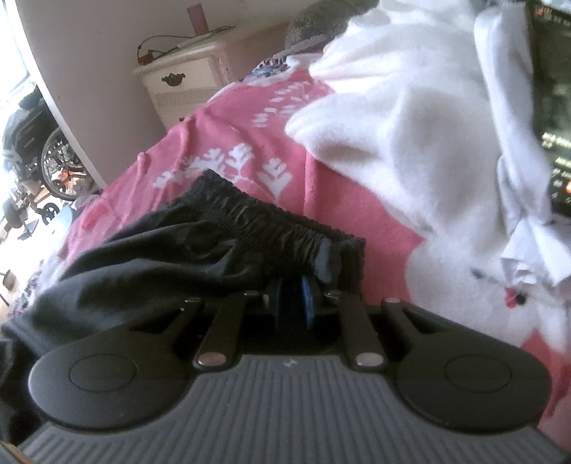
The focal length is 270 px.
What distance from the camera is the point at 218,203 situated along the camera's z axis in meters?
0.158

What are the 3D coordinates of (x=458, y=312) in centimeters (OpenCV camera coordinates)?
(10.2, 5.0, 13.5)

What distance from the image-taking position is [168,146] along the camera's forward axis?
327mm

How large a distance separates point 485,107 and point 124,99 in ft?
4.299

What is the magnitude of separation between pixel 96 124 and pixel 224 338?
4.224ft

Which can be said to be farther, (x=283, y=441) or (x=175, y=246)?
(x=175, y=246)

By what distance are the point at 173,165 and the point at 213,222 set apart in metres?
0.184

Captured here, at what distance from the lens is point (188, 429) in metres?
0.036

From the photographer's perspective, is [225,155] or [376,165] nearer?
[376,165]

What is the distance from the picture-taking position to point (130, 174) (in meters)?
0.308

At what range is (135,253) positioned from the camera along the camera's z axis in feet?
0.490

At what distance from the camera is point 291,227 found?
0.145 metres

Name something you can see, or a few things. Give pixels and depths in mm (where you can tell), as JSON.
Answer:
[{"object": "gathered elastic waistband", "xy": [257, 213], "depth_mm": 151}, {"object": "white fleecy garment", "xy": [410, 106]}]

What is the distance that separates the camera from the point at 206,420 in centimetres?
3.9

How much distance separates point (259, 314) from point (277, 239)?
0.199ft

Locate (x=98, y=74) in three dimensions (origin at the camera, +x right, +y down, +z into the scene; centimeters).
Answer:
(-85.0, -68.8, 78.5)

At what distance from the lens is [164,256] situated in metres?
0.149

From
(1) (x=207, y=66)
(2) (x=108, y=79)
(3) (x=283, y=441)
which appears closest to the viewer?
(3) (x=283, y=441)
